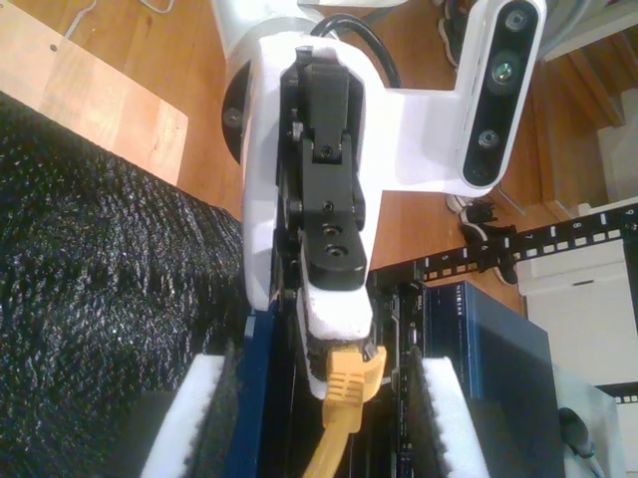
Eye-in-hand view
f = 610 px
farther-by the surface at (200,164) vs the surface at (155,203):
3.9 ft
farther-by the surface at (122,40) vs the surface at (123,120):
3.1 ft
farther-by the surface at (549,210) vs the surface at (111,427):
9.0 ft
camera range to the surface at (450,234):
9.3 ft
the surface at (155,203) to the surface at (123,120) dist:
0.5 ft
